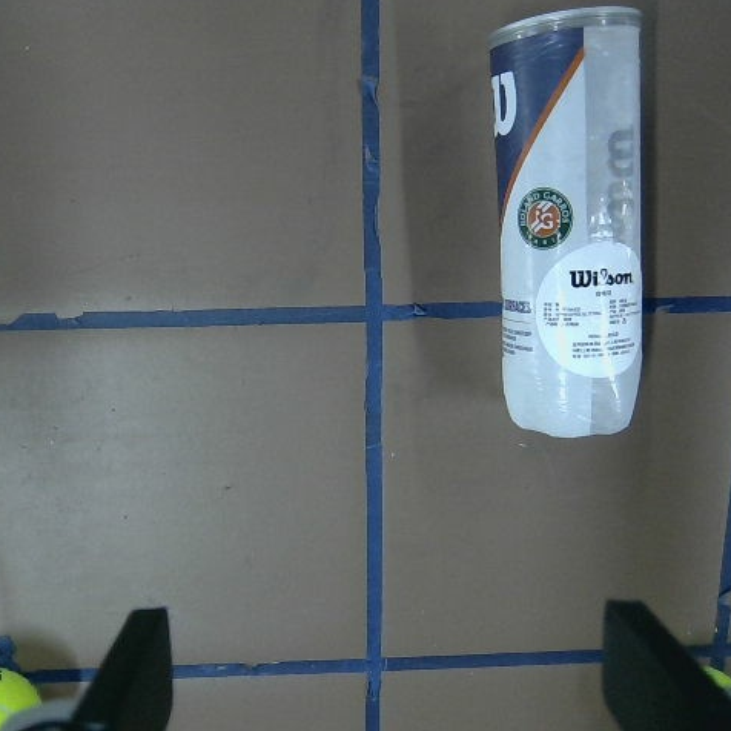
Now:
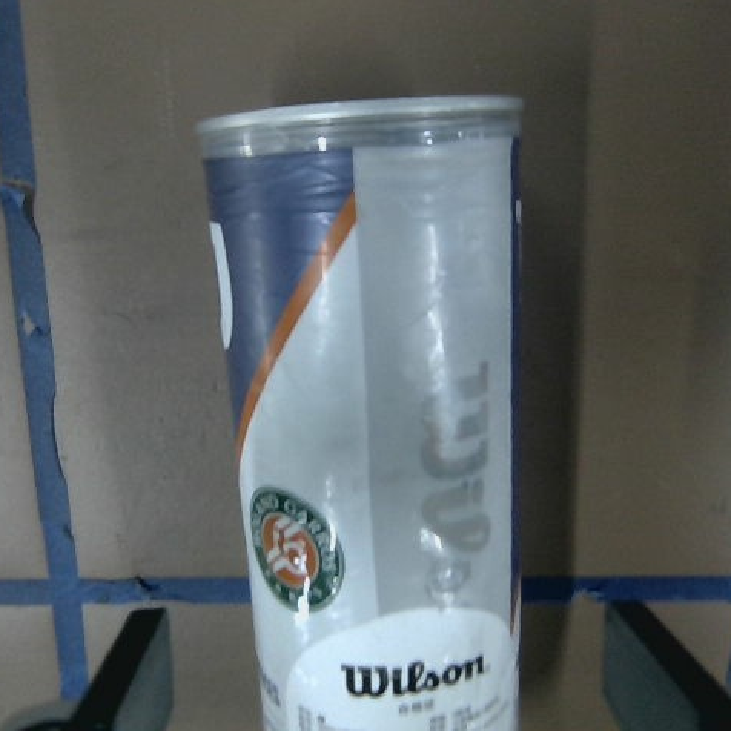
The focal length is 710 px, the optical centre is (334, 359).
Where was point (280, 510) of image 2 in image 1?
[540, 198]
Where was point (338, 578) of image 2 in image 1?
[569, 225]
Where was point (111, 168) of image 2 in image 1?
[417, 69]
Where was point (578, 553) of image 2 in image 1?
[658, 282]
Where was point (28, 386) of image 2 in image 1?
[365, 190]
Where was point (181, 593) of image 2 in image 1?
[439, 312]
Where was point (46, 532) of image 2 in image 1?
[367, 276]
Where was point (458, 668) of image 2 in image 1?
[621, 276]
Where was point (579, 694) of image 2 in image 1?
[662, 374]
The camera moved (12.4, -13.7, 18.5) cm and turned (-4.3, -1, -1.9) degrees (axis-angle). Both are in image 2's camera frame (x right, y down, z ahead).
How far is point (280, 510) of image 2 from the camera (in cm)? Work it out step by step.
Same point in image 1: (540, 198)
Lens distortion: small
Without the rotation = (540, 198) rotated by (4.3, 1, 1.9) degrees = (564, 147)
Shift in y = 147 - 510 = -363 px
Pixels from centre = 147 - 359 = -212 px
Depth = (focal length · move down - pixels from centre · move ahead) / shift = (710 · (-13.7) - (-212) · 18.5) / (-363) = (-9727 - (-3922)) / (-363) = -5805 / (-363) = 16.0 cm
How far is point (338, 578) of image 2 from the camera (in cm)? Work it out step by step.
Same point in image 1: (569, 225)
Lens distortion: small
Without the rotation = (569, 225) rotated by (4.3, 1, 1.9) degrees = (592, 176)
Shift in y = 176 - 578 = -402 px
Pixels from centre = 176 - 359 = -183 px
Depth = (focal length · move down - pixels from centre · move ahead) / shift = (710 · (-13.7) - (-183) · 18.5) / (-402) = (-9727 - (-3385.5)) / (-402) = -6341.5 / (-402) = 15.8 cm
